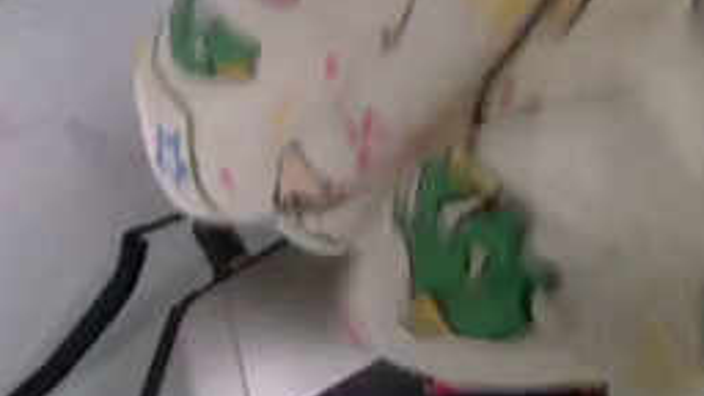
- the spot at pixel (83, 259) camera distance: 79.4 cm
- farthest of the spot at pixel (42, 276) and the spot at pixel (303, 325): the spot at pixel (42, 276)
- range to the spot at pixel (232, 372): 55.3 cm
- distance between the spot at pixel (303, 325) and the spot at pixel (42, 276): 32.7 cm
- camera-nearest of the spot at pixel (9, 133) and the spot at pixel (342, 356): the spot at pixel (342, 356)
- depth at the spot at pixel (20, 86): 82.1 cm
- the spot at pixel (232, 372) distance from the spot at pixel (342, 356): 6.9 cm
